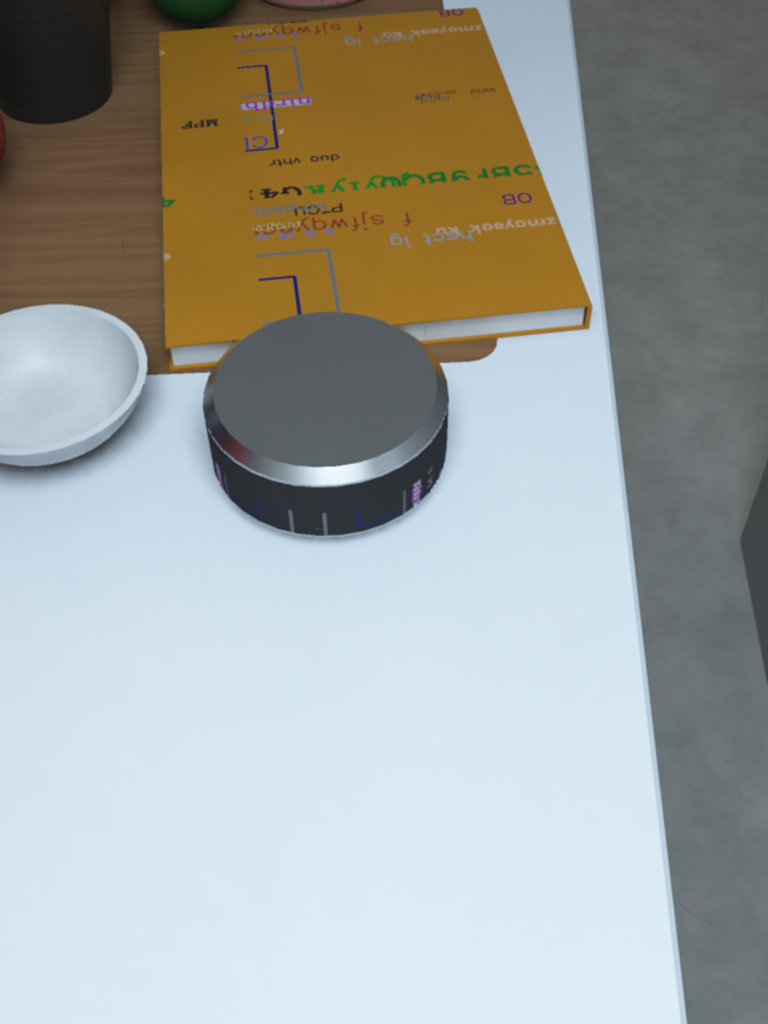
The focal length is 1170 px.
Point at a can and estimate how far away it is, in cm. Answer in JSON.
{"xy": [327, 423], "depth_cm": 38.8}
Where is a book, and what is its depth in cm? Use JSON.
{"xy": [353, 185], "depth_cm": 51.3}
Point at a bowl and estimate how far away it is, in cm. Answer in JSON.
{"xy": [64, 381], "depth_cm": 44.7}
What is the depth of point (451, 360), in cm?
45.8
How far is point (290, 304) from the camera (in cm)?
46.1
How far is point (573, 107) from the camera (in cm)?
57.6
